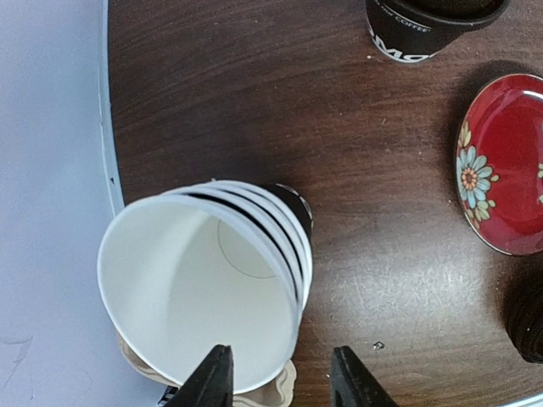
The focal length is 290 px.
The point at 230,128 has a depth from the camera of 25 centimeters.
The depth of the point at 470,375 is 24 centimeters.
Between the point at 247,173 and the point at 211,373, the object deeper in the scene is the point at 247,173.
The distance from the camera to the point at 351,91 is 22 centimeters.
Along the camera's viewing axis, the point at 73,32 is 26 centimeters out.
In the real scene, the point at 470,375 and the point at 73,32 are separated by 65 centimeters, point to point.
The point at 370,326 appears at a camera distance of 25 centimeters.
